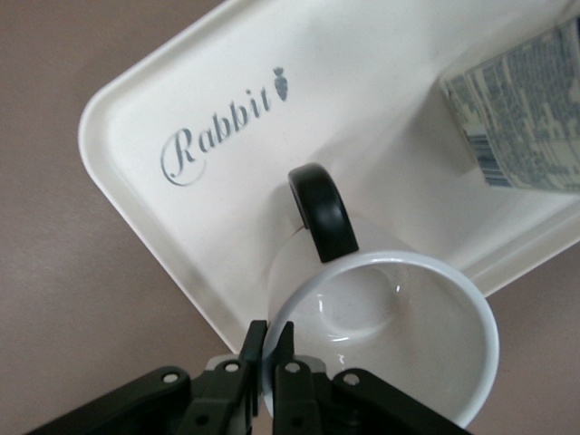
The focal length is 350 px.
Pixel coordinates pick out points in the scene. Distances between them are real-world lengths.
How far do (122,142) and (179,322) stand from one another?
11.5cm

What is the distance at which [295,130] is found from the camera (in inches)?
7.80

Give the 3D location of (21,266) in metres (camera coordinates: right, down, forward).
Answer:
(-0.162, 0.027, 0.208)

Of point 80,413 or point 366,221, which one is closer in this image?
point 80,413

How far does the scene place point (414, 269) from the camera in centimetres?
19.5

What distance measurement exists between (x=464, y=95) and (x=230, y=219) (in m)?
0.14

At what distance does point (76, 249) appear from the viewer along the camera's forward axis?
0.21m

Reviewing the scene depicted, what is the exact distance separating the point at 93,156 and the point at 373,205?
160 mm

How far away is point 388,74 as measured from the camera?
0.19 meters

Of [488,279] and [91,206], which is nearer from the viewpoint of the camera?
[91,206]

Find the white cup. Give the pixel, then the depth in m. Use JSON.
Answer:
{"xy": [390, 336], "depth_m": 0.206}

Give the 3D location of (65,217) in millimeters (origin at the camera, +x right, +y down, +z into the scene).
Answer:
(-132, -2, 202)

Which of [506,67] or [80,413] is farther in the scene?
[506,67]

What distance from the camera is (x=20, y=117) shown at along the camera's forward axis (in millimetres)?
188

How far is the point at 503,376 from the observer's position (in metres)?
0.25

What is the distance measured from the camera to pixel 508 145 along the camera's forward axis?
163 millimetres

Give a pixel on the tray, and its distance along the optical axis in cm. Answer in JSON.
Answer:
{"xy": [181, 109], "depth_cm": 19.0}

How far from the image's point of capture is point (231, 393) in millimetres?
105
